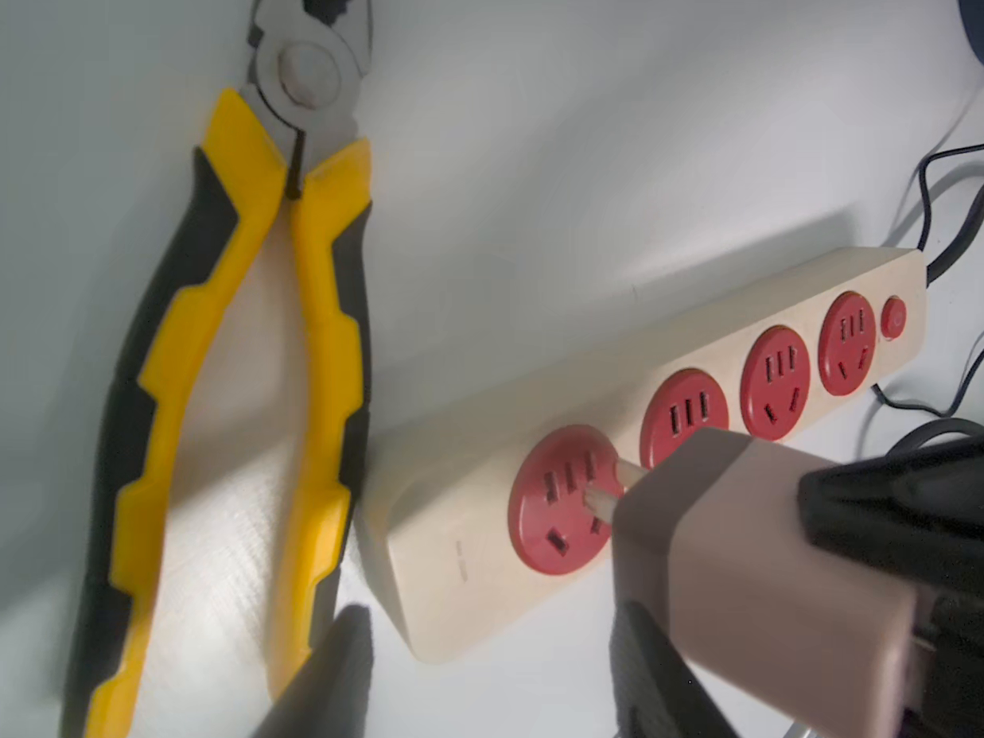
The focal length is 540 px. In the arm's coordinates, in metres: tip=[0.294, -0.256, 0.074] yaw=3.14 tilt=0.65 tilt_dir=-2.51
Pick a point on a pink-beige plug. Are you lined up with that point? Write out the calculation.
Pink-beige plug: at (744, 565)
Going straight down, the gripper lands at: (423, 551)
Offset right in the image ≈ 0.029 m
Offset up in the image ≈ 0.016 m (measured in the arm's xy plane; from this camera angle, the point appears below the landing spot)
Image right, in the arm's axes = (cos(yaw), sin(yaw)) = (cos(3.14), sin(3.14)) = (-1.000, 0.002)
Image up, in the arm's axes = (-sin(yaw), cos(yaw)) = (-0.002, -1.000)
Move = offset right · image right + offset up · image up = 0.029 · (-1.000, 0.002) + 0.016 · (-0.002, -1.000) = (-0.029, -0.016) m
Target = tip + move = (0.294, -0.256) + (-0.029, -0.016) = (0.265, -0.272) m
Distance to move = √((-0.029)² + (-0.016)²) = 0.033 m
Lined up (within 0.02 m)? 0.033 ≥ 0.02, so no
